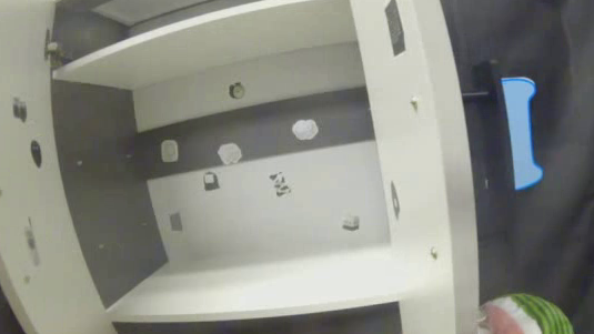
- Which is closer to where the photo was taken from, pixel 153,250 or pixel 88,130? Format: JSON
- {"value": "pixel 88,130"}
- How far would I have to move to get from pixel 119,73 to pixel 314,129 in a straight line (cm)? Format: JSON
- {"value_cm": 34.8}
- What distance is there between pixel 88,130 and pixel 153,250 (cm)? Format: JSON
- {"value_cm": 29.0}
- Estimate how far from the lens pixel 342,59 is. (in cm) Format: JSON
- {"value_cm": 57.7}
